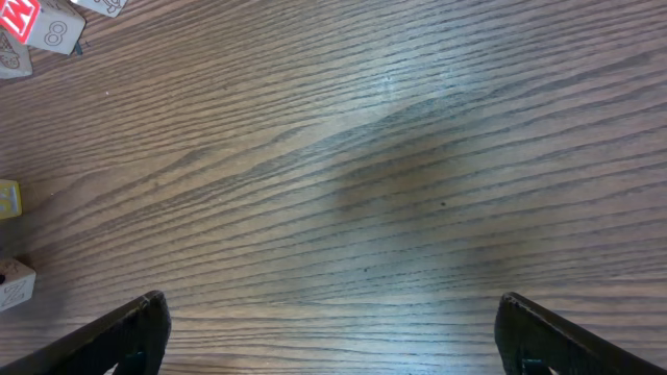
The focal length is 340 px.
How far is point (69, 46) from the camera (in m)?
0.242
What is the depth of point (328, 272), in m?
0.230
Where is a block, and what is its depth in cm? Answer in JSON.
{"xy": [17, 286], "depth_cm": 28.1}
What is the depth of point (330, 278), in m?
0.230
